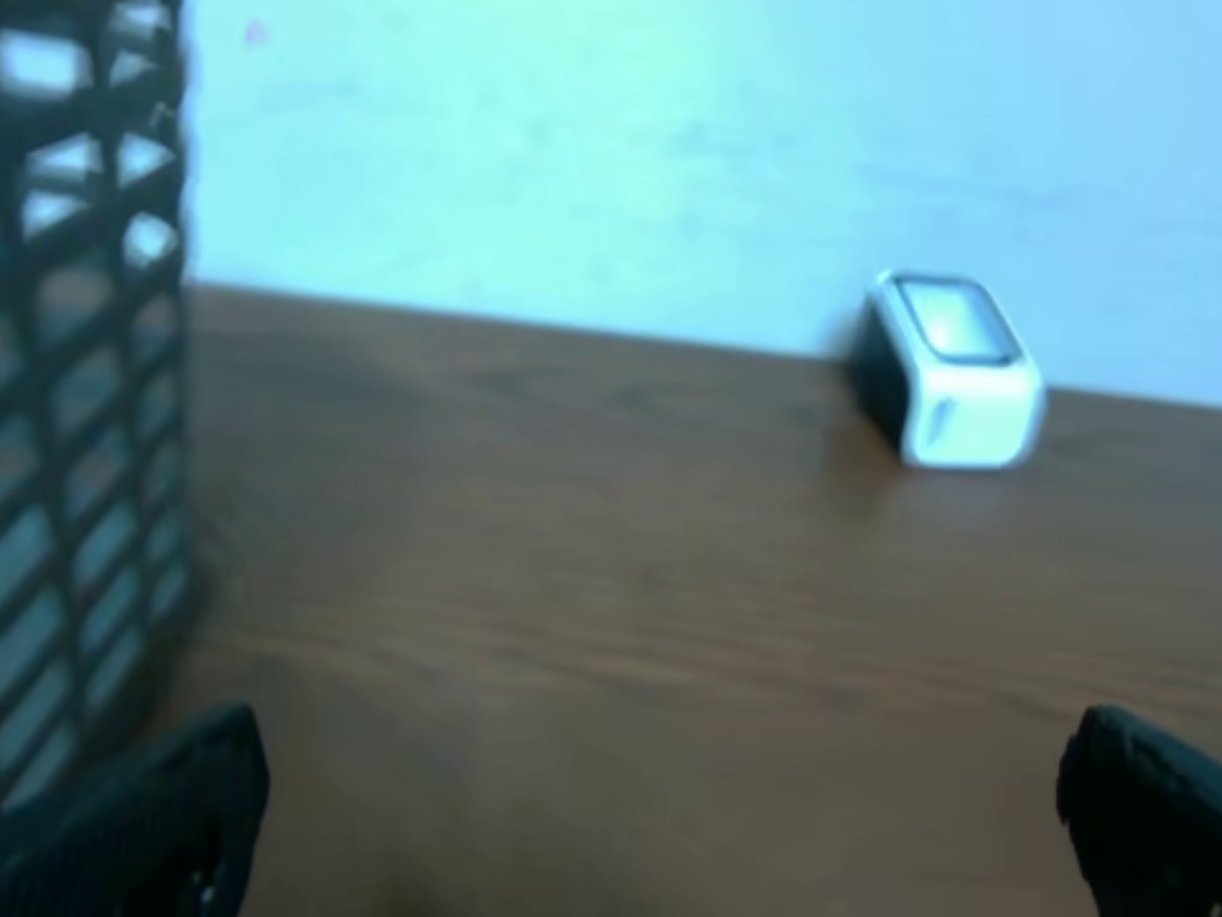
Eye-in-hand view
true width of the white barcode scanner: 0.13 meters
viewer distance to the grey basket: 0.18 meters
the white barcode scanner observed depth: 0.50 meters
